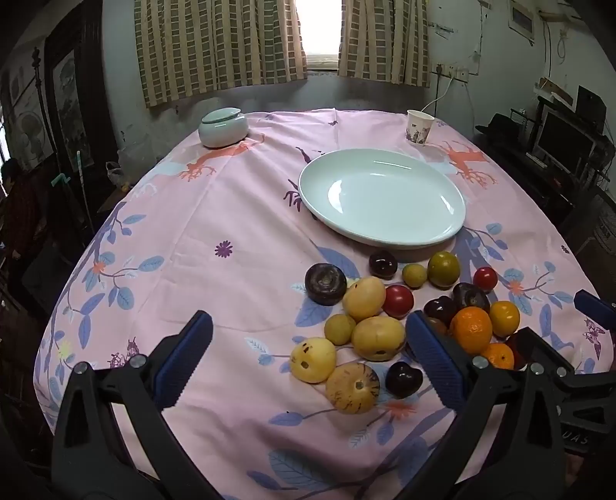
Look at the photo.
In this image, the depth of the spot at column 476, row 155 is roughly 0.466 m.
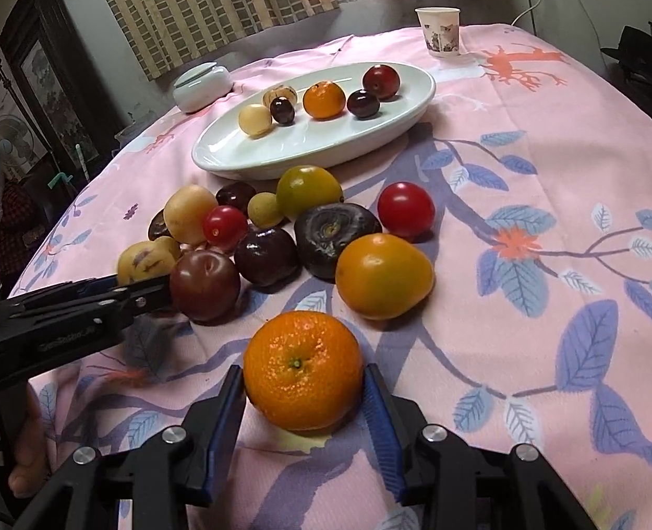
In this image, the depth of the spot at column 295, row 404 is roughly 0.098 m.
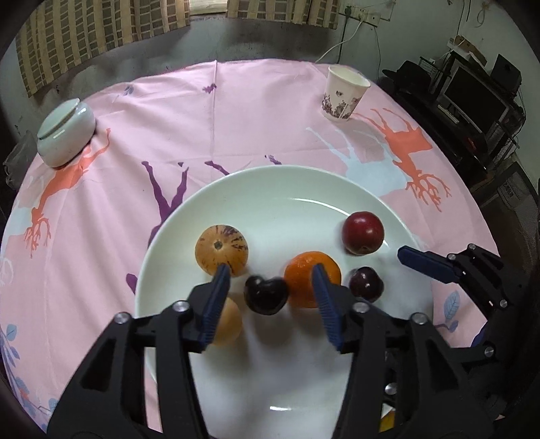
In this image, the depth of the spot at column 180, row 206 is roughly 0.165 m.
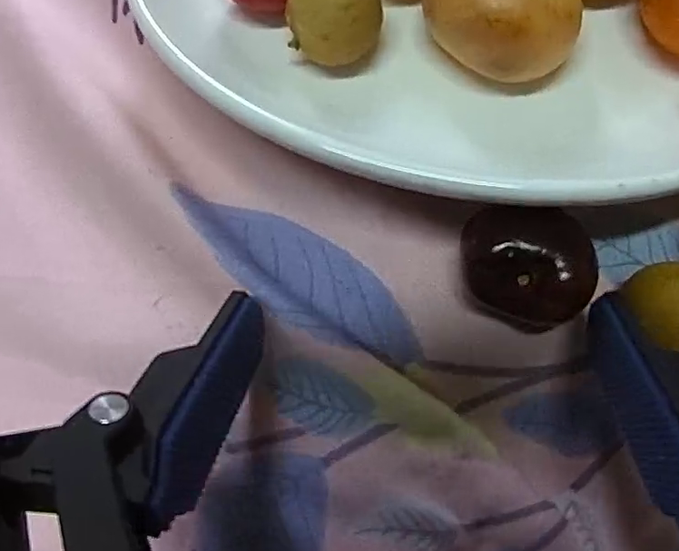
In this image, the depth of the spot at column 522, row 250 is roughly 0.114 m.
